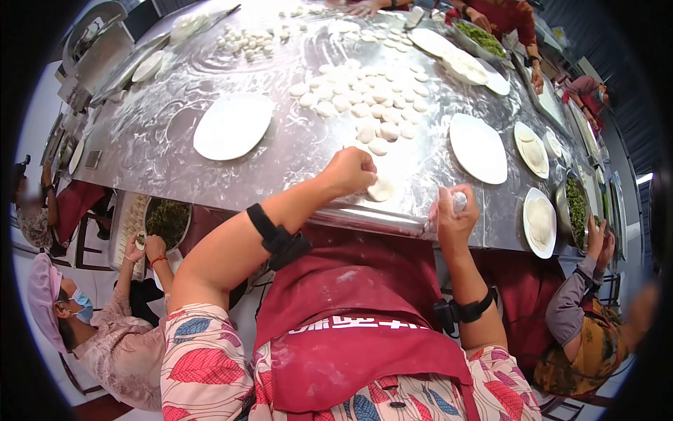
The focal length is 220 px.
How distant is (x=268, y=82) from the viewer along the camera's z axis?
0.432m

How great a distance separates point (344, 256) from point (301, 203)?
18.6 cm

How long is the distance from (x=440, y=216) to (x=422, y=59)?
20.59 inches

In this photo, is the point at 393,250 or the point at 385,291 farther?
the point at 393,250

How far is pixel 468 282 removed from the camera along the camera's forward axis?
29.3 cm

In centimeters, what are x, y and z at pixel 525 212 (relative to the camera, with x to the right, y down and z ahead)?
(47.7, -1.2, 39.6)

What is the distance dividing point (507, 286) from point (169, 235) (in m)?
1.166

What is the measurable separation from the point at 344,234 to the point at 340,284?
4.41 inches

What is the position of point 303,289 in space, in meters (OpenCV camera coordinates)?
(-0.066, 0.130, 0.368)

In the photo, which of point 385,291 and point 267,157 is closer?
point 385,291

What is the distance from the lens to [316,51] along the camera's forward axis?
1.527ft

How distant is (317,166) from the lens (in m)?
0.396

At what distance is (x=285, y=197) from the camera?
25.7 centimetres

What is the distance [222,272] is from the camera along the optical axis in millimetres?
223

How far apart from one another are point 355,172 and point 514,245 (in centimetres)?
43.3

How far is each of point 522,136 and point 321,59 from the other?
63.3cm

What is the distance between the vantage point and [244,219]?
0.806 feet

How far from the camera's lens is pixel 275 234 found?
0.844ft

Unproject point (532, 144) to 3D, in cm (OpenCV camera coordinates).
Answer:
(58.7, -22.0, 42.5)

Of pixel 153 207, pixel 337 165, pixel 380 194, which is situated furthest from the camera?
pixel 153 207

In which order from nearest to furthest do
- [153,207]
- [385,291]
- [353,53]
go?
[385,291] < [353,53] < [153,207]

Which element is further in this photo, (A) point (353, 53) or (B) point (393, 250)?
(A) point (353, 53)

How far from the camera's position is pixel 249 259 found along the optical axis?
0.808ft
